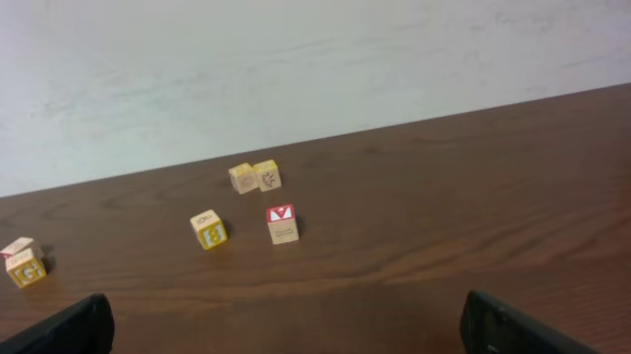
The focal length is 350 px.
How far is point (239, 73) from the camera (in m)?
0.549
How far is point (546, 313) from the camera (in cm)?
25.3
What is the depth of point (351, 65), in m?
0.536
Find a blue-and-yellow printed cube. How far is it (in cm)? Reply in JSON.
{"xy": [207, 223], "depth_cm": 39.7}
